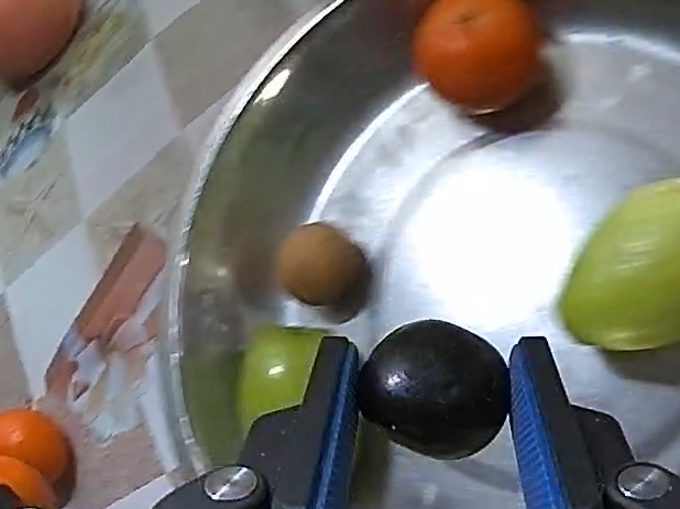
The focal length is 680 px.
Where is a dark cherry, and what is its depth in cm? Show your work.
Position in the image: (431, 383)
Edge pixels: (407, 447), (465, 331)
Apparent size = sqrt((465 - 407)**2 + (447 - 331)**2) = 130 px
True size ~ 2.3 cm
Distance = focal length * true size / apparent size = 680 * 2.3 / 130 = 12.0 cm
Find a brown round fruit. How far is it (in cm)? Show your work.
Position in the image: (321, 269)
Edge pixels: (285, 238), (353, 293)
Apparent size = sqrt((353 - 285)**2 + (293 - 238)**2) = 87 px
True size ~ 2.8 cm
Distance = focal length * true size / apparent size = 680 * 2.8 / 87 = 21.9 cm
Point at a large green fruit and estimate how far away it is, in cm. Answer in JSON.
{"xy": [664, 259], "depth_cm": 15.3}
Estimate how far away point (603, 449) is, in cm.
8.9
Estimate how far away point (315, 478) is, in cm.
8.2
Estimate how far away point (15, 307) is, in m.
0.284
